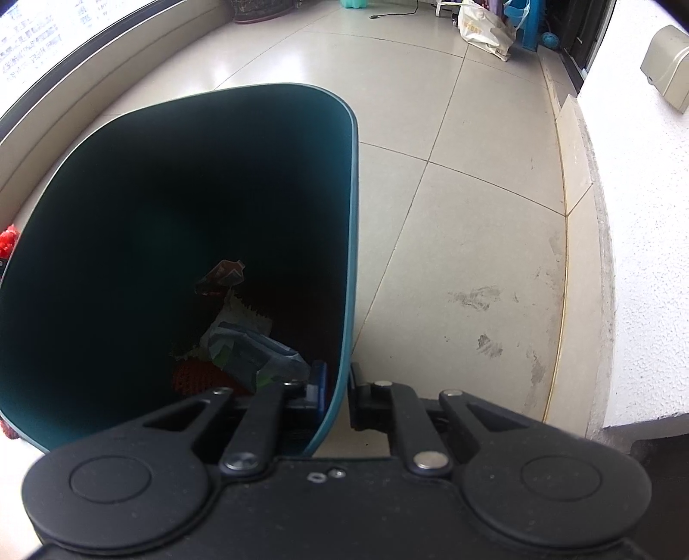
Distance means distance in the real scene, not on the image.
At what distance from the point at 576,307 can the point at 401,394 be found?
0.42m

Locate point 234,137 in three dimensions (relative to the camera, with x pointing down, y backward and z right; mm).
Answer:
(-107, -191, -71)

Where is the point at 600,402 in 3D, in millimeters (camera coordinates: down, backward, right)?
(119, -250, 290)

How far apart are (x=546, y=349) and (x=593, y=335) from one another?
0.08 metres

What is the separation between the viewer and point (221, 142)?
0.637 ft

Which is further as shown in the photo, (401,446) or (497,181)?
(497,181)

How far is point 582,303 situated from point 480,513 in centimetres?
44.7

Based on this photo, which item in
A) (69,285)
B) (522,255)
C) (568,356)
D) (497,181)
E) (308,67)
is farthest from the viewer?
(308,67)

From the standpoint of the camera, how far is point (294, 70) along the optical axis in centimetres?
70.7

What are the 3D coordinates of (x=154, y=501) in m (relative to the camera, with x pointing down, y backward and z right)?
(0.036, -0.040, -0.032)

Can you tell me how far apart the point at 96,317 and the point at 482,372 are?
1.386 feet

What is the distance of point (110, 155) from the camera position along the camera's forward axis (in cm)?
17.7

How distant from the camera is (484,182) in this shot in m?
0.51

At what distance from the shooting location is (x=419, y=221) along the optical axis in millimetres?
472

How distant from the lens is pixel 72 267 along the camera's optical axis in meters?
0.18

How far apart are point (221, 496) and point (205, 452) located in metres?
0.02

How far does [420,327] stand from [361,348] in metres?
0.08

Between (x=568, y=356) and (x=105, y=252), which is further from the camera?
(x=568, y=356)

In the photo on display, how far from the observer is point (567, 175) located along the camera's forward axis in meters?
0.50

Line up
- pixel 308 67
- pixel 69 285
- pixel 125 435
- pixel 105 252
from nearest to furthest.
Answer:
1. pixel 125 435
2. pixel 69 285
3. pixel 105 252
4. pixel 308 67

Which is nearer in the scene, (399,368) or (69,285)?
(69,285)

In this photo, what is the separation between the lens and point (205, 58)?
2.682ft

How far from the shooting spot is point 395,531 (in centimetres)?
3.9
